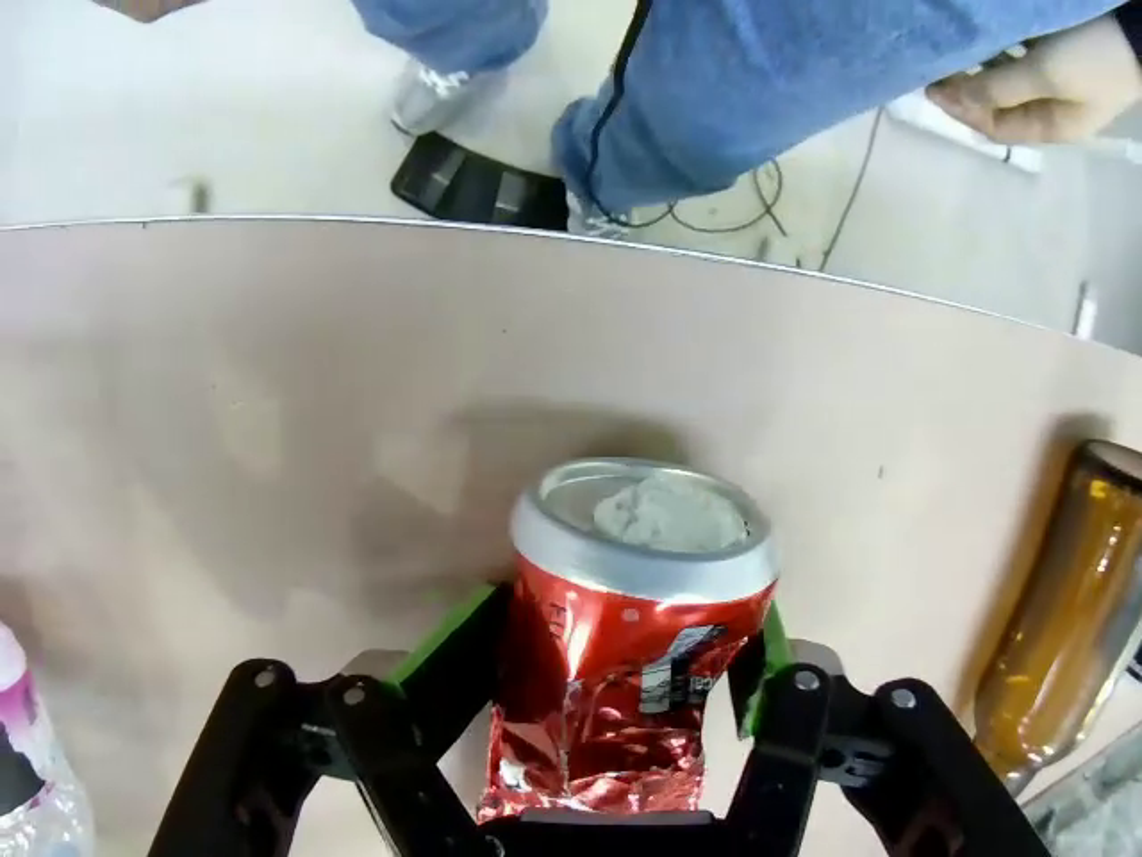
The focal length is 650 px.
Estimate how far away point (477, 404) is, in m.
0.125
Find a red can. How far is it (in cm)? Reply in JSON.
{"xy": [648, 570], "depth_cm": 9.8}
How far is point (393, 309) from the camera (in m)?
0.114
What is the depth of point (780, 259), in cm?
102.8
